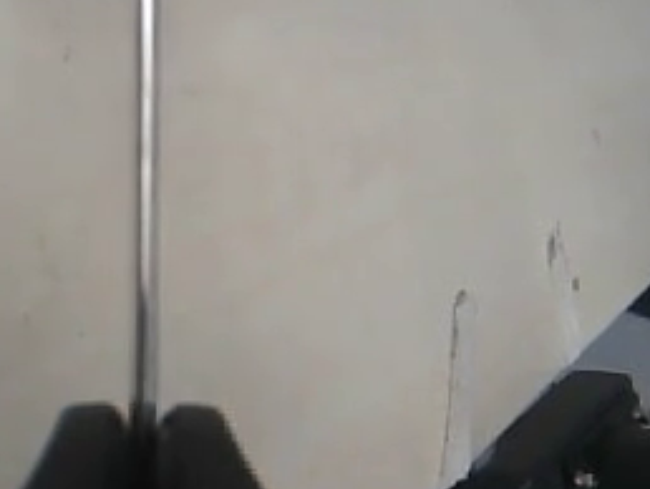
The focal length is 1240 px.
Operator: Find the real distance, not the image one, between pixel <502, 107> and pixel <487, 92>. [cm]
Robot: 1.6 cm.
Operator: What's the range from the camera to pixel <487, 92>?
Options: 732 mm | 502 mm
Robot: 502 mm
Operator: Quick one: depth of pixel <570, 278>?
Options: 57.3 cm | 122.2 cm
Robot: 57.3 cm
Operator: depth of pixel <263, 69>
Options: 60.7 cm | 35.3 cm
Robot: 35.3 cm
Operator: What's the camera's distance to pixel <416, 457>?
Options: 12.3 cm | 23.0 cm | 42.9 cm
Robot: 42.9 cm
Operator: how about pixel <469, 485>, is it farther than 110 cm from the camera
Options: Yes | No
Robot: No
